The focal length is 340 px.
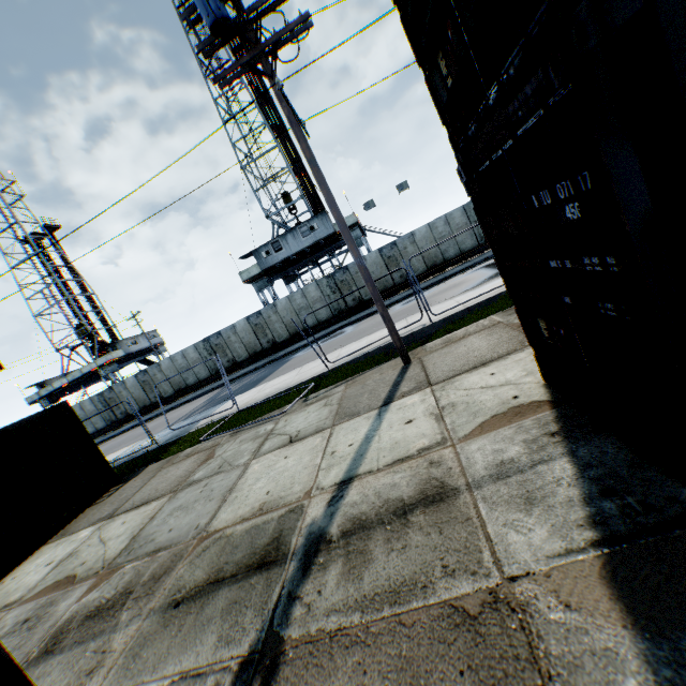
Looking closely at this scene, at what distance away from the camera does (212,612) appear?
3533 millimetres

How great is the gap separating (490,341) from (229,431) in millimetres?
7441

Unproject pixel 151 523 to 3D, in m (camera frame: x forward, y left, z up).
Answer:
(6.48, 3.61, -3.41)

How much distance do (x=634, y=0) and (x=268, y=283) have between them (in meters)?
30.1

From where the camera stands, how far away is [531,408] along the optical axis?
13.8 feet

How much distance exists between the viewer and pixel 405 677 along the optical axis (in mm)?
2184

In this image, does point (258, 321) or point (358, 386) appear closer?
point (358, 386)

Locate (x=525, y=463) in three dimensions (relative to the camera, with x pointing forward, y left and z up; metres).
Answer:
(3.42, -1.82, -1.20)

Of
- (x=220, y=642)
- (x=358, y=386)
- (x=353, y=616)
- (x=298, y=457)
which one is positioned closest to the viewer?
(x=353, y=616)

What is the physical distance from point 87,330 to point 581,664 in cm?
5349

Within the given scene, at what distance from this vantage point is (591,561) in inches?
90.9

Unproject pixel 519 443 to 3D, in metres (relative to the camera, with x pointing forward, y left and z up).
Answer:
(3.74, -1.92, -1.09)

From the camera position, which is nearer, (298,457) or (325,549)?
(325,549)

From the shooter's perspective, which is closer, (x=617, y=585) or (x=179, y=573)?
(x=617, y=585)

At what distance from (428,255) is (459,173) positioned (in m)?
20.1

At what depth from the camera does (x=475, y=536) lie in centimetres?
291

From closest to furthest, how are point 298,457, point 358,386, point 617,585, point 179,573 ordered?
1. point 617,585
2. point 179,573
3. point 298,457
4. point 358,386

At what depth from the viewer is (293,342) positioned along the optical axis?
25828 mm

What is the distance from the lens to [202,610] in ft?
11.9

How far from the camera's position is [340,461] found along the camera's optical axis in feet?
17.3

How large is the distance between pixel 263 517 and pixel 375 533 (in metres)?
2.02

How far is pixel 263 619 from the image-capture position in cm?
315

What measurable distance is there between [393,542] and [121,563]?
4.93 meters
